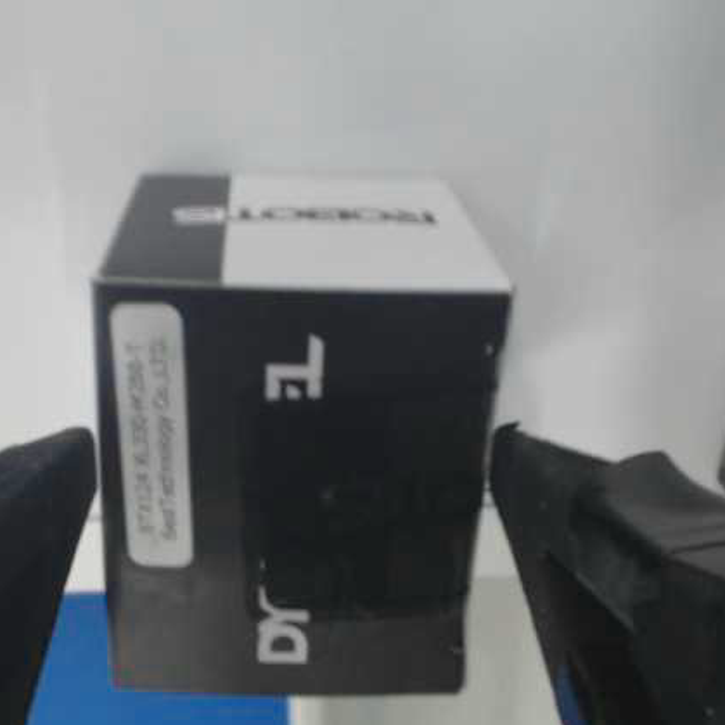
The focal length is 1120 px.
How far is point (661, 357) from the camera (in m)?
0.187
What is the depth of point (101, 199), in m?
0.173
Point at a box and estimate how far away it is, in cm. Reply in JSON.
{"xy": [301, 329], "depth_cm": 13.1}
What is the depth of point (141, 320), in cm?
13.2
